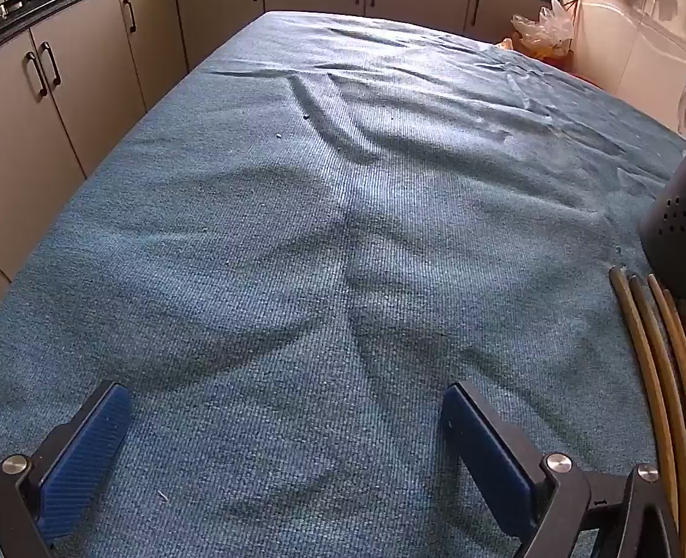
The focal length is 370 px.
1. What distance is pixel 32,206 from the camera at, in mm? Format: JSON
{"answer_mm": 655}
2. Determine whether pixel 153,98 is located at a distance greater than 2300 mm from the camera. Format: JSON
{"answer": false}
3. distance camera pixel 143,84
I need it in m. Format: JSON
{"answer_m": 1.021}
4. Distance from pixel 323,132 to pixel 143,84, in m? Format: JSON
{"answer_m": 1.215}
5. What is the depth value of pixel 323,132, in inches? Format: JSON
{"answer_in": 8.0}
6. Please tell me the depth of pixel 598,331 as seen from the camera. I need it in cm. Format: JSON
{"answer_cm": 14.4}
